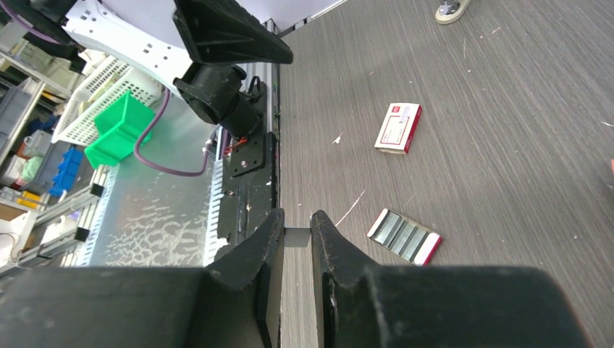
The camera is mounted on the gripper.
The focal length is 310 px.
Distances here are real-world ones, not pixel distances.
The segment joining the point at (x=16, y=112) and the point at (x=532, y=65) has a length of 4610 mm.
The point at (x=413, y=115) and the point at (x=16, y=112) differ in depth, and the closer of them is the point at (x=413, y=115).
The front-to-back separation from the point at (x=324, y=256) back to the point at (x=214, y=133) is 531 mm.
The picture puts the point at (x=53, y=18) at a depth of 441 mm.
